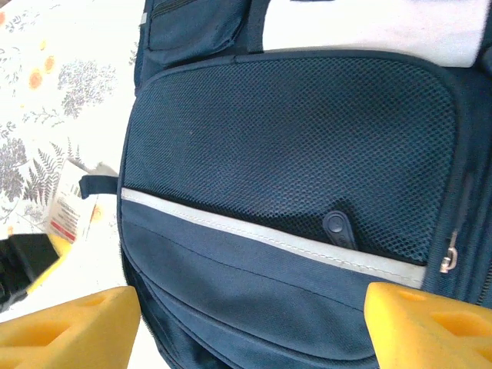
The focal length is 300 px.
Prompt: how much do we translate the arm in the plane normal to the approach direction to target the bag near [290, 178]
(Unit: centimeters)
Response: right 2.2 cm / up 0.6 cm

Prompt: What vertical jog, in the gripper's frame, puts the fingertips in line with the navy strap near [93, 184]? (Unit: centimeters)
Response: down 8.7 cm

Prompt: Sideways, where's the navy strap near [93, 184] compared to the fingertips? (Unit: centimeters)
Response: left 19.3 cm

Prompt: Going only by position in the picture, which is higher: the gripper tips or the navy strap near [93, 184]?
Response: the navy strap near [93, 184]

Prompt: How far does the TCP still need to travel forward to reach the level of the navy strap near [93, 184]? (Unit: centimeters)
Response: 27.0 cm

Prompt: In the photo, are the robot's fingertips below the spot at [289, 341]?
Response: no

